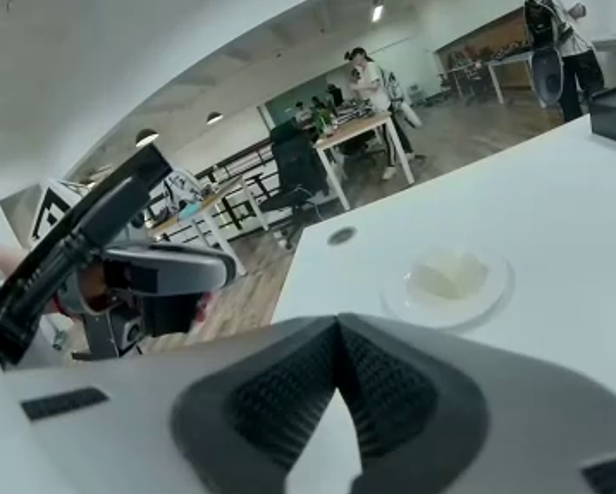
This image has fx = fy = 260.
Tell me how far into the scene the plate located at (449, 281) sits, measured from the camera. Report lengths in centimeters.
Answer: Roughly 29.8 centimeters.
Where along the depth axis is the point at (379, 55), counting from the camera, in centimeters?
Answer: Somewhere near 360.0 centimeters.
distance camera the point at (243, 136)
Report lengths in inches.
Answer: That's 171.5 inches.
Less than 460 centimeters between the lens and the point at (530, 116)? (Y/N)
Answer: Y
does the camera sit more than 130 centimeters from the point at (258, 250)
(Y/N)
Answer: Y
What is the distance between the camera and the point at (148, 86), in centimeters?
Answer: The depth is 225.7 centimeters.
